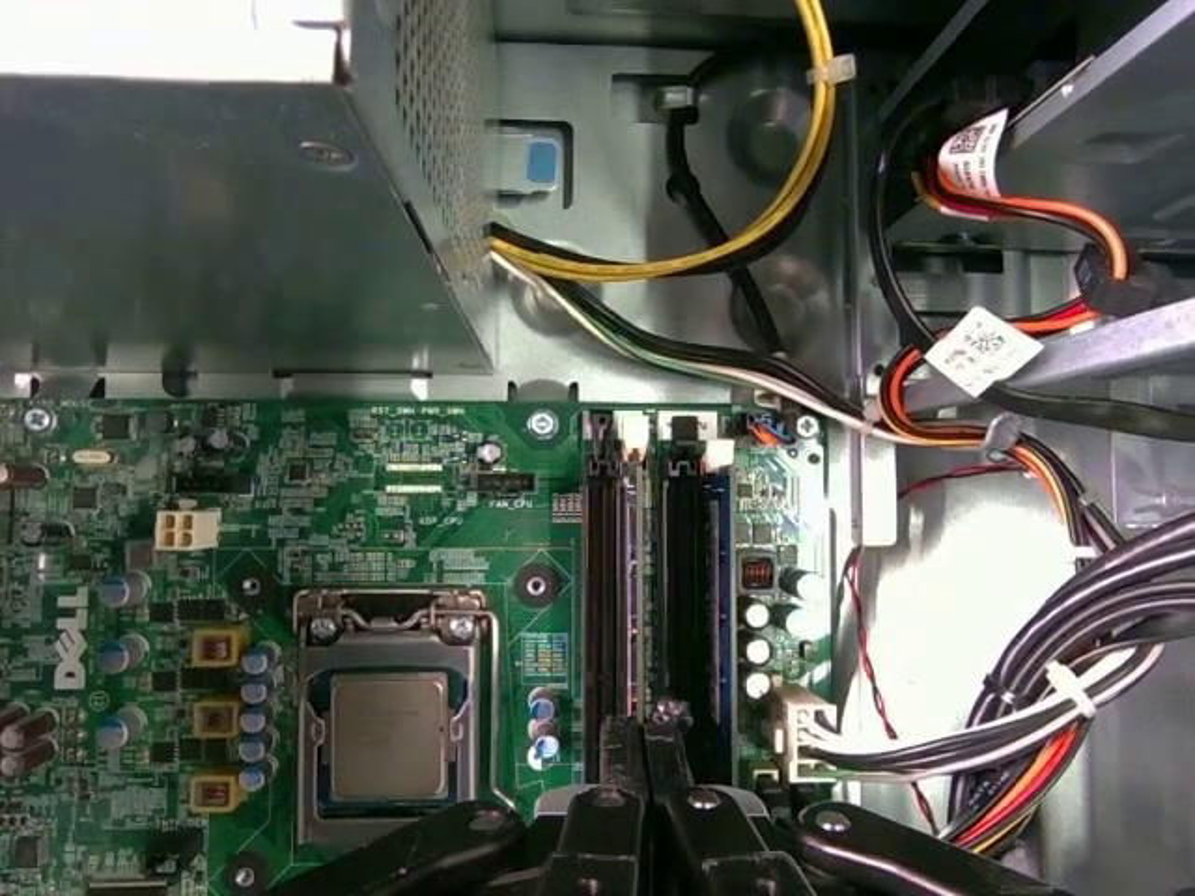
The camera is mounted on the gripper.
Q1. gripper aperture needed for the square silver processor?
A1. Probably around 2.9 centimeters.

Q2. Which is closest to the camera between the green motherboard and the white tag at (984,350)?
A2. Going with the white tag.

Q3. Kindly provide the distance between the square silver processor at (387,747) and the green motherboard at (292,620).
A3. Best guess: 4.2 centimeters.

